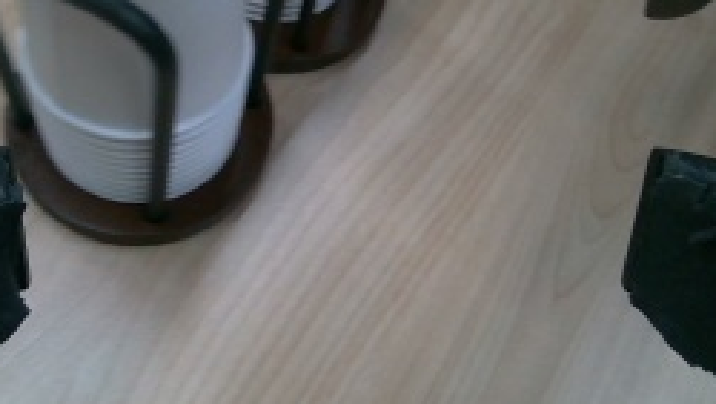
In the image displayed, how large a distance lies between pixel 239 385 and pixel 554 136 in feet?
0.599

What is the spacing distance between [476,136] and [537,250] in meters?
0.057

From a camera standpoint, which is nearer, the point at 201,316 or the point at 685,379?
the point at 201,316

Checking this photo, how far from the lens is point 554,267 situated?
0.893 ft

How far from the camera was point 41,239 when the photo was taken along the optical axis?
0.717 feet

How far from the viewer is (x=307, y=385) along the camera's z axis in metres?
0.224

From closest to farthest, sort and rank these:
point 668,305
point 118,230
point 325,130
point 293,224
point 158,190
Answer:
point 668,305 < point 158,190 < point 118,230 < point 293,224 < point 325,130

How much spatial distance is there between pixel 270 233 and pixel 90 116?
92 millimetres

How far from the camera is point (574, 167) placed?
298 mm

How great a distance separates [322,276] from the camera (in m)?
0.243

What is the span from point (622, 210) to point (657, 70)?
91mm

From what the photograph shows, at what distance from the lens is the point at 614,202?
0.970ft

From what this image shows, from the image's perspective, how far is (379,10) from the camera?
296mm

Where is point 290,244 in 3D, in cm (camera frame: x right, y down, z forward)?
(-2.7, 1.7, 24.5)

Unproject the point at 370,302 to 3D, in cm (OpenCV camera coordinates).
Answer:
(0.4, 3.8, 24.4)

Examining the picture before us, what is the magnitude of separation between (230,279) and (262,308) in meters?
0.016

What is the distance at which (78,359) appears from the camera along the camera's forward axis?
0.206 metres

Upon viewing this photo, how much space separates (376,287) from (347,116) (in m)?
0.078

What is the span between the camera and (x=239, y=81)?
0.201 metres

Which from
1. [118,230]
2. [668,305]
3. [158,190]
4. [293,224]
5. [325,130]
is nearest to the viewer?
[668,305]

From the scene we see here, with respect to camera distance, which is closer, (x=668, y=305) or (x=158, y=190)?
(x=668, y=305)

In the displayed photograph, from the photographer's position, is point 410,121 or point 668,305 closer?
point 668,305

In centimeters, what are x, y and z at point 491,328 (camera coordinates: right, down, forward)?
(5.0, 4.8, 25.3)
